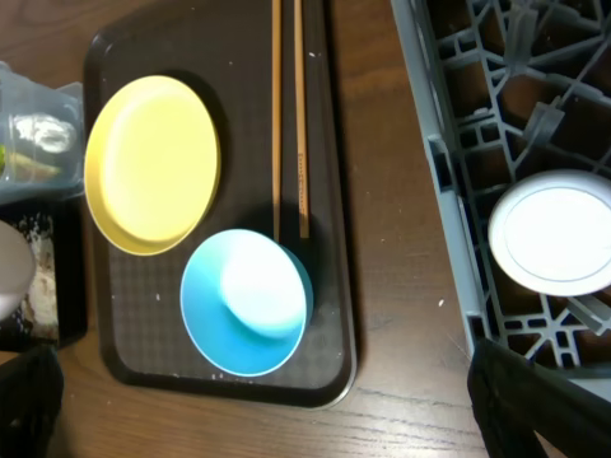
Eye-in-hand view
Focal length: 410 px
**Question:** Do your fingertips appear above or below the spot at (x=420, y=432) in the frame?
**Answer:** above

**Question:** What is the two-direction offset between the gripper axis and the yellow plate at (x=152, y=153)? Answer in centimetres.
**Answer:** 11.5 to the left and 4.1 down

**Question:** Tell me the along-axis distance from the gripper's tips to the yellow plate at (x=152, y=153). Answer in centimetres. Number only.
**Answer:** 36.4

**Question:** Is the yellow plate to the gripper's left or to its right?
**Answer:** left

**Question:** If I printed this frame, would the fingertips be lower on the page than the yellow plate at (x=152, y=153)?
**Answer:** yes

